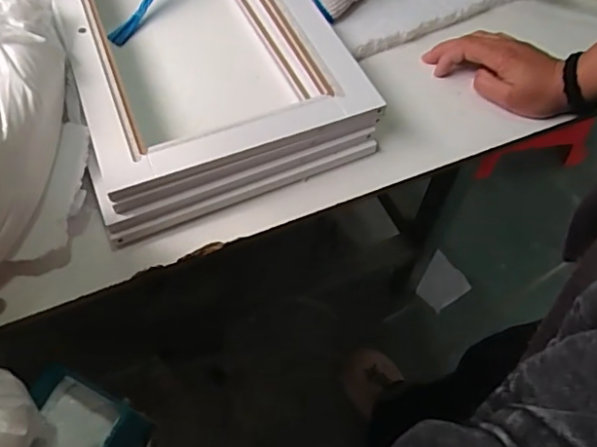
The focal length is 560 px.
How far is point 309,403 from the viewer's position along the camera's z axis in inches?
43.86

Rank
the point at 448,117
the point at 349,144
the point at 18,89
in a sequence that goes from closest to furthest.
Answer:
1. the point at 18,89
2. the point at 349,144
3. the point at 448,117

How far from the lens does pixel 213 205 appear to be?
491mm

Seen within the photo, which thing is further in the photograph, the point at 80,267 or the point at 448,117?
the point at 448,117

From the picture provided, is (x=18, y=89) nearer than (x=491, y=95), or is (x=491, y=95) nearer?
(x=18, y=89)

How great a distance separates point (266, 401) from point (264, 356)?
8.6 cm

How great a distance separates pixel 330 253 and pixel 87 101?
730 millimetres

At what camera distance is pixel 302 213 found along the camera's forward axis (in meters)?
0.50

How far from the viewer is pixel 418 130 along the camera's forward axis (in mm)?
557

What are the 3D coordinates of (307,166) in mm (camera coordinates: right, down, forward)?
(8, -53, 512)

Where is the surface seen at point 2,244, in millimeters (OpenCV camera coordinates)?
(-236, 17, 438)

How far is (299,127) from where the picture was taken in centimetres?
48.7

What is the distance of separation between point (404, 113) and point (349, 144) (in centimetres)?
8.3

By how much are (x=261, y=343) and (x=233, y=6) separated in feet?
2.23

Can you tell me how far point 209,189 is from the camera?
19.09 inches

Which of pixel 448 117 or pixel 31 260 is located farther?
pixel 448 117

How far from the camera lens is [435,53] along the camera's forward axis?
591 millimetres

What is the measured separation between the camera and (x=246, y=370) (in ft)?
3.72

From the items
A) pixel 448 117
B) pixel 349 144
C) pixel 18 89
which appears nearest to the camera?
pixel 18 89

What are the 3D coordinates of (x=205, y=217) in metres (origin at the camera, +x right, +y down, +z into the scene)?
(-0.082, -0.005, 0.489)

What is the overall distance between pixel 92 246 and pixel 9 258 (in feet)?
0.21

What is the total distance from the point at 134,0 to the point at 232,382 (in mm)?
751

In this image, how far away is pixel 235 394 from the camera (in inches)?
44.51
